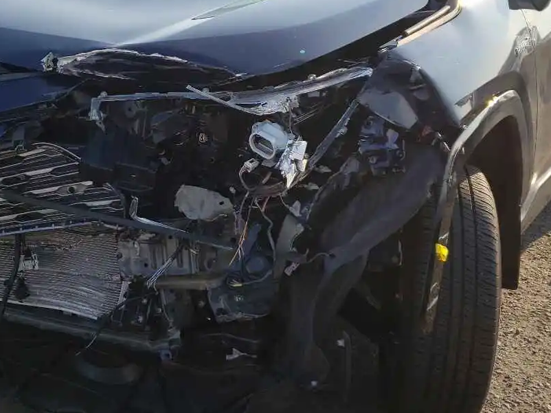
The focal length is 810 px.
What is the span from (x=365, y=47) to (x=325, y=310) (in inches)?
30.0

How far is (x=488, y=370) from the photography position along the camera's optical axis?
8.66ft

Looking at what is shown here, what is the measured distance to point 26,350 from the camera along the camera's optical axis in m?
2.65

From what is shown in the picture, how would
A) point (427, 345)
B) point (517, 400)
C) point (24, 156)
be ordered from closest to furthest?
point (24, 156)
point (427, 345)
point (517, 400)

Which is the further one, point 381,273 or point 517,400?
point 517,400

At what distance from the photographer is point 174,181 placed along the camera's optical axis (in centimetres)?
218

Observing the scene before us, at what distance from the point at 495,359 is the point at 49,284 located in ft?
5.22

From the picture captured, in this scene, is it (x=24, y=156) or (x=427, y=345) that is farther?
(x=427, y=345)

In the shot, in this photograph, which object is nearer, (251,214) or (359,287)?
(251,214)

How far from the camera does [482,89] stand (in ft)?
8.03

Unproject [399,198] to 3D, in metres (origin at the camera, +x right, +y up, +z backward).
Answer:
(0.32, 0.02, -2.17)

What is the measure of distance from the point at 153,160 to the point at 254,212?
30 centimetres

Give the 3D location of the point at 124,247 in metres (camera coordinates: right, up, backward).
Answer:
(-0.42, -0.12, -2.28)

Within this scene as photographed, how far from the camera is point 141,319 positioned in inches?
91.6

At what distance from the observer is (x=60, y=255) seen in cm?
243

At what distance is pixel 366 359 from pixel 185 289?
3.84 ft

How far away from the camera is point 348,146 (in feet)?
7.29

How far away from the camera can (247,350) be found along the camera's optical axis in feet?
7.72

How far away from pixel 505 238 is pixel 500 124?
1.35 ft

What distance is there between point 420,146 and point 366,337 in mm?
776

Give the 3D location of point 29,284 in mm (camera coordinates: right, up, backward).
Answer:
(-757, -241, -2486)

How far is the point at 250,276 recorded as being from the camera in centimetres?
218

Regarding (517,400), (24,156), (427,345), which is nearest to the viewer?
(24,156)
